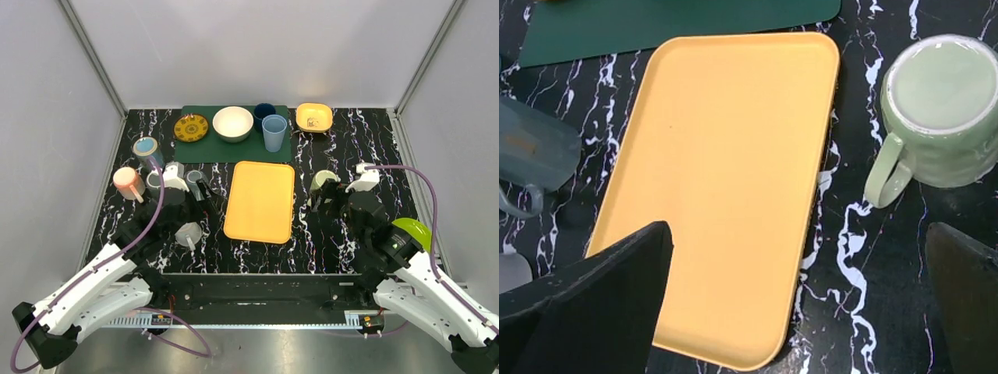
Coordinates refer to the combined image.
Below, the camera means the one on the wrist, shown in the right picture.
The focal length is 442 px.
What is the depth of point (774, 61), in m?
0.436
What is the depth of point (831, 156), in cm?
38.7
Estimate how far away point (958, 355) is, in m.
0.118
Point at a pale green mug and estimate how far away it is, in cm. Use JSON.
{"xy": [946, 111], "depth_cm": 27.2}
